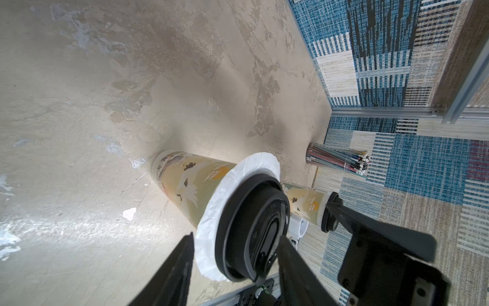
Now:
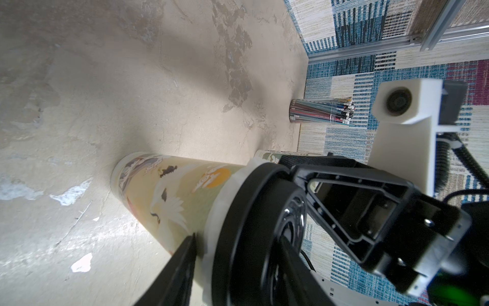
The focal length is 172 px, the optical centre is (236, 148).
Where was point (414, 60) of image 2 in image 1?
[436, 130]
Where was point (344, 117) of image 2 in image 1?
[358, 167]
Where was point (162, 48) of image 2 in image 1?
[215, 83]
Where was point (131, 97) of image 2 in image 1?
[188, 110]
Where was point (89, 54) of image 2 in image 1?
[174, 80]
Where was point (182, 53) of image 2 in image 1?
[227, 89]
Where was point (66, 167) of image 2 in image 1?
[142, 143]
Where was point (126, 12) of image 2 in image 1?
[200, 60]
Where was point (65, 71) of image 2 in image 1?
[159, 87]
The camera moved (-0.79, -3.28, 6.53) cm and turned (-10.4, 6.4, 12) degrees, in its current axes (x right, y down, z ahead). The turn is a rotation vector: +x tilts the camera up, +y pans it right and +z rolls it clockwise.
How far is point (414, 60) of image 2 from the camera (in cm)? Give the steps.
In image 1: (436, 130)
Lens distortion: small, but non-square pixels can throw off triangulation
Depth by eye: about 61.0 cm
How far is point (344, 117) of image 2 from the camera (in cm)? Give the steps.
In image 1: (358, 167)
Lens distortion: small
Without the rotation = (358, 167) rotated by (10.4, -6.4, -12) degrees = (330, 113)
Parallax in x = 330 - 344 = -14 px
Pixels from centre = 330 - 236 = 94 px
Depth = (focal length * move right - pixels from centre * move ahead) / parallax = (172 * (-0.79) - 94 * 6.53) / (-14) = (-135.88 - 613.82) / (-14) = -749.7 / (-14) = 53.6 cm
